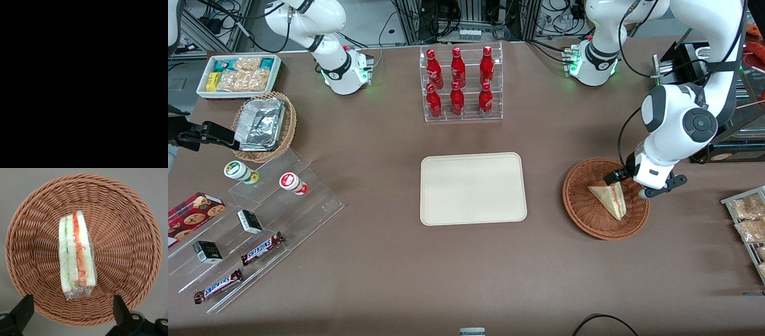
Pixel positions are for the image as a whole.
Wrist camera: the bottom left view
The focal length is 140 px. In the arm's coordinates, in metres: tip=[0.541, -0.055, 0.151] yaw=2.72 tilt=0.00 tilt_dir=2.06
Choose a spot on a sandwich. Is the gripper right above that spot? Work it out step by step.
Sandwich: pixel (76, 256)
Spot straight below the gripper: (75, 289)
Gap right in the image ≈ 0.002 m
Gap up in the image ≈ 0.042 m
Image right, in the arm's axes = (cos(yaw), sin(yaw)) = (cos(2.72), sin(2.72)) = (-0.912, 0.409)
Image up, in the arm's axes = (-sin(yaw), cos(yaw)) = (-0.409, -0.912)
Move = gap right × image right + gap up × image up = 0.002 × (-0.912, 0.409) + 0.042 × (-0.409, -0.912) = (-0.019, -0.037) m
Target = tip + move = (0.541, -0.055) + (-0.019, -0.037) = (0.522, -0.092) m
Distance to move = √((-0.019)² + (-0.037)²) = 0.042 m
Lined up (within 0.02 m)? 0.042 ≥ 0.02, so no
